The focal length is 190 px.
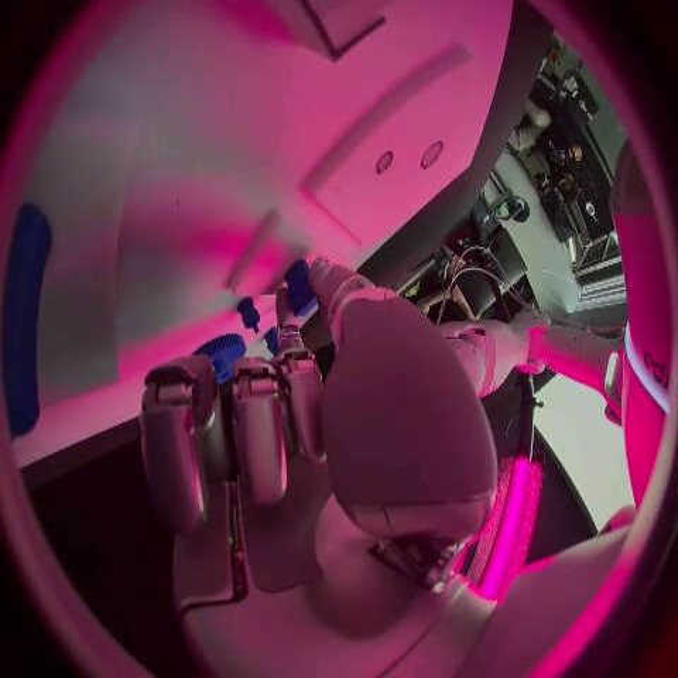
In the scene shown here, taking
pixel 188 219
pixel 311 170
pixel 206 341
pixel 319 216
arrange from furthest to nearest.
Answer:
pixel 206 341, pixel 319 216, pixel 311 170, pixel 188 219

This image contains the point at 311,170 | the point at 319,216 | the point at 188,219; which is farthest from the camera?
the point at 319,216

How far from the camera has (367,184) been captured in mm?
100

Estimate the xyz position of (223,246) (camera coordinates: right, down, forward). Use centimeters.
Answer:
(-5.4, -3.7, 8.2)

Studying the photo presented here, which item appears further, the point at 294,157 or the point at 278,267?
the point at 278,267

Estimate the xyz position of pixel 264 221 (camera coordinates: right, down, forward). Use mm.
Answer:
(-35, -48, 86)

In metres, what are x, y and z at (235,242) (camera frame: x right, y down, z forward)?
(-0.050, -0.039, 0.085)

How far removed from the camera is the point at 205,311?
4.32 inches

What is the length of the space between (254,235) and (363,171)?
2.56 inches

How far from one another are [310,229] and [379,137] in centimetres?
6.0

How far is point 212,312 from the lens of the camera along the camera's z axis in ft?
0.38

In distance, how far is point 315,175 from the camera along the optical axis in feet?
0.26

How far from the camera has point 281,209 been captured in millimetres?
87

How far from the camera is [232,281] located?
104 mm

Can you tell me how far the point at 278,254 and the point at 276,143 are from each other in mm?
57

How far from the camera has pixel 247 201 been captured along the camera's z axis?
0.07 meters

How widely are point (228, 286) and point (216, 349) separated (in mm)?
59

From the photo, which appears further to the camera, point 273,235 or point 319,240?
point 319,240

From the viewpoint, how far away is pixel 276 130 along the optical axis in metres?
0.05

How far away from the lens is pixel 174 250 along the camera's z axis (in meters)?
0.06

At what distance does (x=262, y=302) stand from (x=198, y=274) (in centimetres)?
7.4

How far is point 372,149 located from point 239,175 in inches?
2.52

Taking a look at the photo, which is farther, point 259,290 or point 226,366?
point 226,366
